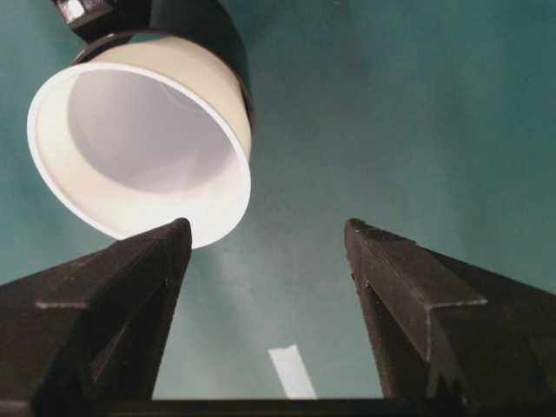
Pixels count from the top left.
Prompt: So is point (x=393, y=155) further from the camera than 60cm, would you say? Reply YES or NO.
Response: NO.

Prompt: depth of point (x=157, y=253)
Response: 12cm.

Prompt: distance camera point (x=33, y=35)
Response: 29cm.

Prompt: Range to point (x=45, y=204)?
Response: 32cm.

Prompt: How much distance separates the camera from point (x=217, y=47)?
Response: 28cm.

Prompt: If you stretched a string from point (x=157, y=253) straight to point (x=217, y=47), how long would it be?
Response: 18cm.

